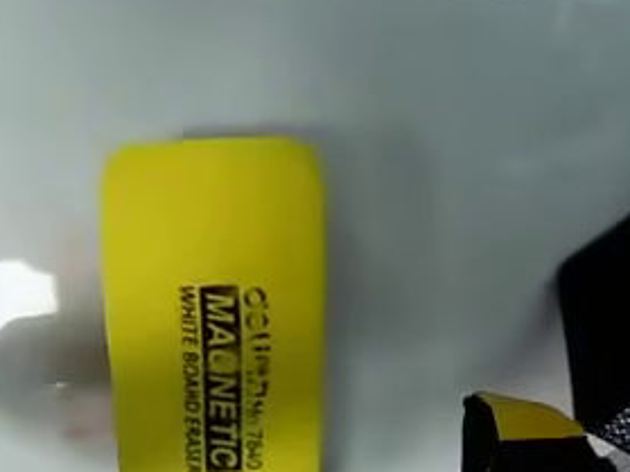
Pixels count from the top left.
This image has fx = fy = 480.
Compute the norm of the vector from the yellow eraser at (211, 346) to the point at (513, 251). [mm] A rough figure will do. 102
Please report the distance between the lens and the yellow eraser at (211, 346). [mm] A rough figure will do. 100
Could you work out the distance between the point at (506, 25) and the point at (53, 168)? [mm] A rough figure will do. 155
